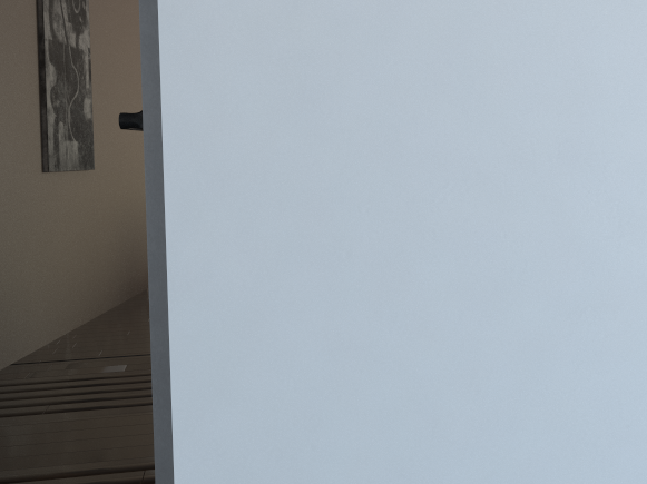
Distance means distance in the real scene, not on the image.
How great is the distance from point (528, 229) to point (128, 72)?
6022mm

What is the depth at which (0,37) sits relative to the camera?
4.57 meters

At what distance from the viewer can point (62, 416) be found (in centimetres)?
368

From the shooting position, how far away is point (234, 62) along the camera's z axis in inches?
39.4

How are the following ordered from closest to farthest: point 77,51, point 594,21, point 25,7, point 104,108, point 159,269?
point 594,21 → point 159,269 → point 25,7 → point 77,51 → point 104,108

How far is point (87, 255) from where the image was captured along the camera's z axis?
5.80 meters

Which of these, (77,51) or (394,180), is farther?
(77,51)

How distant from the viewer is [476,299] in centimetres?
101

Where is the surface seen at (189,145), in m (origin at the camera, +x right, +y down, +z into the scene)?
(-0.13, -0.10, 1.01)

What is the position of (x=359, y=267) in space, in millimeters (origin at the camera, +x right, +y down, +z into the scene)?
(37, 26, 1010)

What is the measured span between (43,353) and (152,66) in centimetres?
356

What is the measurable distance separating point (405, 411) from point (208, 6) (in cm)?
46

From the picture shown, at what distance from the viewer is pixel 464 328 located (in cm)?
101

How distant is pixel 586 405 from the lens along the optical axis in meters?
1.01

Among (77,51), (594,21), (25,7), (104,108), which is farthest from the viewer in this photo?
(104,108)

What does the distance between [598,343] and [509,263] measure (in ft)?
0.41

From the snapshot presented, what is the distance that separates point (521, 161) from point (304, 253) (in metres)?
0.24

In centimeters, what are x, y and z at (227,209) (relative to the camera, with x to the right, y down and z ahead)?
(-10, -3, 101)

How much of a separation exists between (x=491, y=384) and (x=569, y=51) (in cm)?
35

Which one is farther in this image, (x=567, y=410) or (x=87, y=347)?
(x=87, y=347)

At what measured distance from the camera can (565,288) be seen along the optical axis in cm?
100

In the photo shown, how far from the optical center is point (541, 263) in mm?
997

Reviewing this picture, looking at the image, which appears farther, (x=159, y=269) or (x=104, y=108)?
(x=104, y=108)
